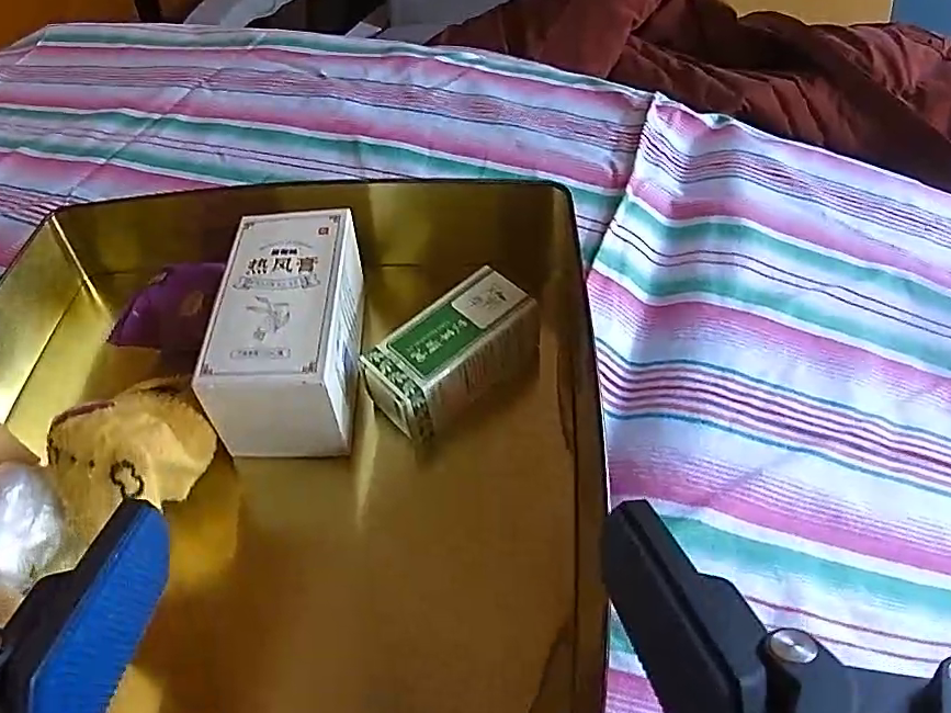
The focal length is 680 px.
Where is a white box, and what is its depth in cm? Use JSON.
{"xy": [284, 329], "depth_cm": 25.3}
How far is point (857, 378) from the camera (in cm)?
25.9
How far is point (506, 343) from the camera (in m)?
0.270
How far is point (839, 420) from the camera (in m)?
0.247
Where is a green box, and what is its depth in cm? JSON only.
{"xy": [454, 351], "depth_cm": 25.9}
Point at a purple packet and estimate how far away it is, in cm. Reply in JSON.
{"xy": [169, 307], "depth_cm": 30.5}
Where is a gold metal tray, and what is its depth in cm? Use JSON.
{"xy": [421, 708], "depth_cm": 20.0}
